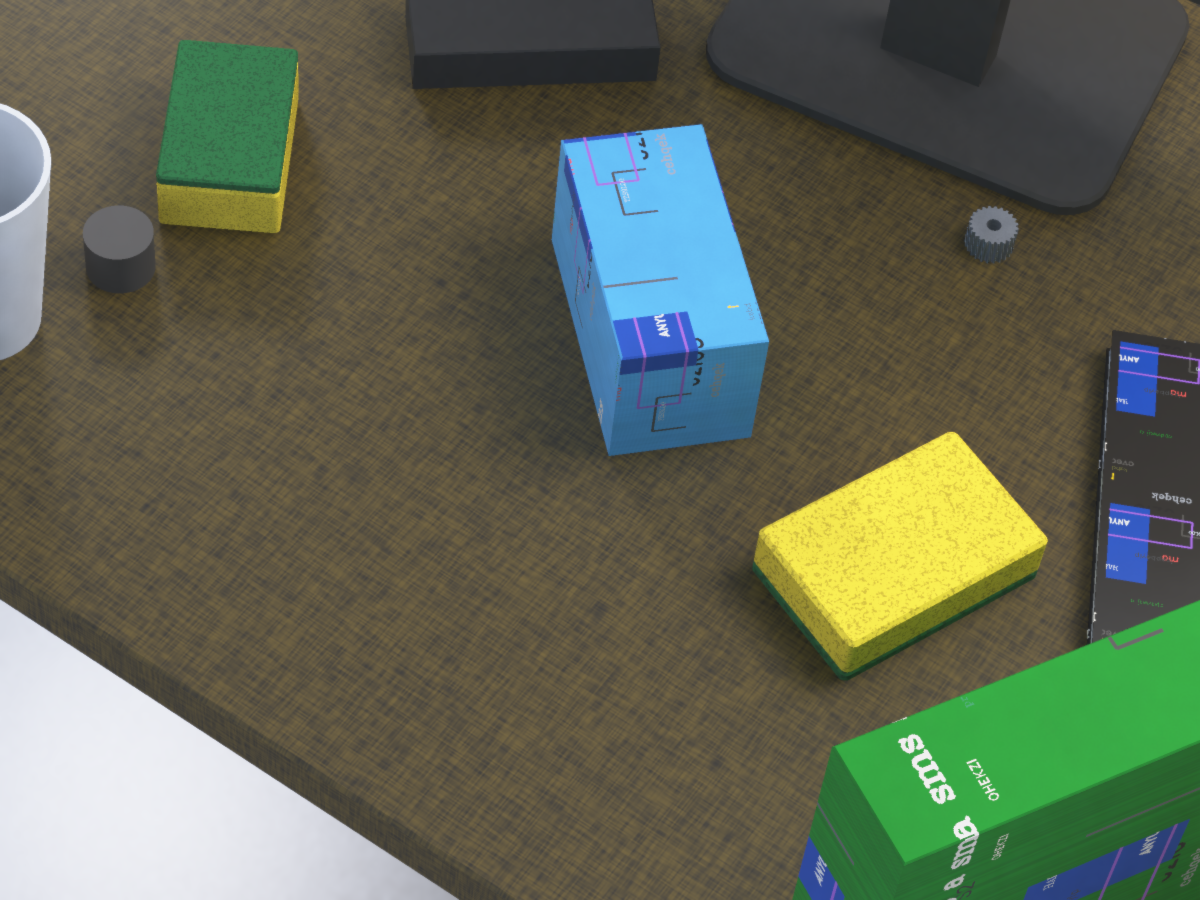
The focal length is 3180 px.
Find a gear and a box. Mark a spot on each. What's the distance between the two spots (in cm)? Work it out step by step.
Gear: at (991, 234), depth ≈ 156.2 cm
Box: at (658, 290), depth ≈ 144.8 cm
Offset across the image ≈ 16.9 cm
Depth offset = 156.2 - 144.8 = 11.4 cm
Straight-line distance = √(offset across the image² + depth offset²) = √(16.9² + 11.4²) = 20.4 cm
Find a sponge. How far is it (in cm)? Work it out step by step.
Position in the image: (228, 136)
Edge pixels: (164, 127), (291, 145)
Size in the image = √((291 - 164)² + (145 - 127)²) = 128 px
Physical size ≈ 6.2 cm
Distance = focal length × physical size / size in the image = 3180 × 6.2 / 128 = 154.0 cm
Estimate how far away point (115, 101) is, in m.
1.590
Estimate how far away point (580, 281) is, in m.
1.497
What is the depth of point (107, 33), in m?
1.617
